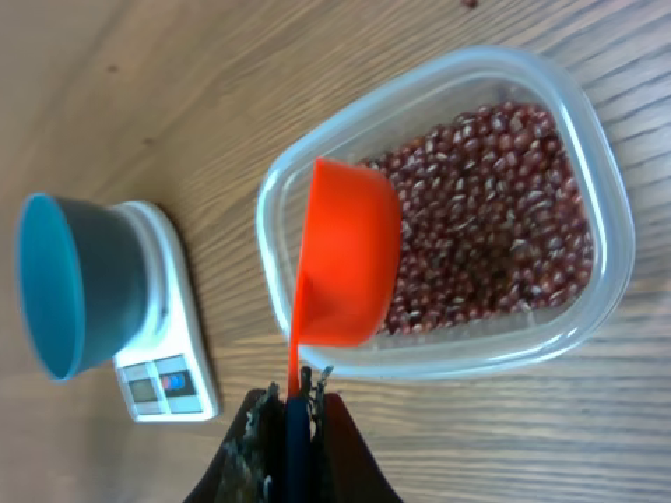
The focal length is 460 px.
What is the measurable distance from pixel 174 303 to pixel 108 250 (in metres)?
0.074

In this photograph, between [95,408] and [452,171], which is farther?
[95,408]

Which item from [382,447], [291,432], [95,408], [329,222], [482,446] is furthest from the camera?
[95,408]

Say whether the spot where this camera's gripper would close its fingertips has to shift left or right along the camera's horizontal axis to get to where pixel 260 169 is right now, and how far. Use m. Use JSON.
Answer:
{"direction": "left", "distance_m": 0.052}

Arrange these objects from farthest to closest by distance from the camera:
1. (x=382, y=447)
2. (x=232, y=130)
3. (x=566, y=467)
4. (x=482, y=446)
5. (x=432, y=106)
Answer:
(x=232, y=130) > (x=382, y=447) > (x=482, y=446) > (x=566, y=467) > (x=432, y=106)

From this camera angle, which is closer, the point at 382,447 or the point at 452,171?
the point at 452,171

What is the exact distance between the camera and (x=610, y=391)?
208 millimetres

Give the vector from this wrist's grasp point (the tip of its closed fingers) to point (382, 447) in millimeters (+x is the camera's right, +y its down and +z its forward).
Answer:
(35, 90, 195)

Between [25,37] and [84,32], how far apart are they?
0.205 ft

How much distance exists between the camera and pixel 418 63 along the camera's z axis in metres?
0.255

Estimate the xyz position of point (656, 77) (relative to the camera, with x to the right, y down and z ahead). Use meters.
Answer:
(0.130, -0.071, 0.190)

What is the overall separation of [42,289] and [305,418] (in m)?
0.470

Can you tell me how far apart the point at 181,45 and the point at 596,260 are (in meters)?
0.389

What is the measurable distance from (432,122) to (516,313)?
0.092 metres

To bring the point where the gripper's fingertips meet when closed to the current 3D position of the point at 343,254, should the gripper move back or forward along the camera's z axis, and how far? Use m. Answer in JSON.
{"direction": "forward", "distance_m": 0.030}

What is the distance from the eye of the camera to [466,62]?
165 mm

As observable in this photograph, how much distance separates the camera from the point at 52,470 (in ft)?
2.388

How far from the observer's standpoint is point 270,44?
32.9cm

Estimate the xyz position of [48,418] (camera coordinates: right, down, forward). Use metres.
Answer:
(-0.480, 0.279, 0.726)

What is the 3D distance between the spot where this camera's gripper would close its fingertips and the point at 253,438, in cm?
2.6

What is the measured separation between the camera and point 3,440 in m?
0.937

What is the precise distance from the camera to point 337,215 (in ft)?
0.417

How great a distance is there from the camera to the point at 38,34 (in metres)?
0.486

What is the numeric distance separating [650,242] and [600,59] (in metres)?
0.081

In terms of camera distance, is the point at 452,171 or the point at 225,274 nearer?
the point at 452,171

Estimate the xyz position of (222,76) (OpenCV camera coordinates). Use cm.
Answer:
(-9.3, -14.4, 36.7)

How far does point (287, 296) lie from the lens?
237mm
